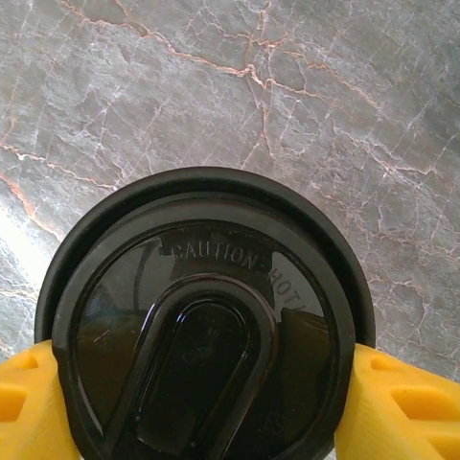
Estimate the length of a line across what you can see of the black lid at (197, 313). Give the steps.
Physical size ~ 8.1 cm
Edges: (37, 314), (372, 312)
Size in the image = sqrt((372 - 37)**2 + (314 - 312)**2) = 335 px
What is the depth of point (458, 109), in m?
0.177
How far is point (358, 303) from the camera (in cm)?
9.1
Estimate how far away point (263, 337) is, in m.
0.079
